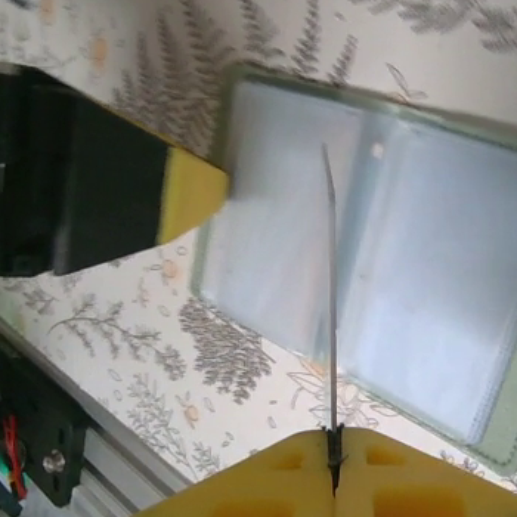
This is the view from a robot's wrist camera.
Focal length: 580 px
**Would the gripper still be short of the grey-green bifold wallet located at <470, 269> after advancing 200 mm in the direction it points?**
no

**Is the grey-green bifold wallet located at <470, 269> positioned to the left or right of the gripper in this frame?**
right

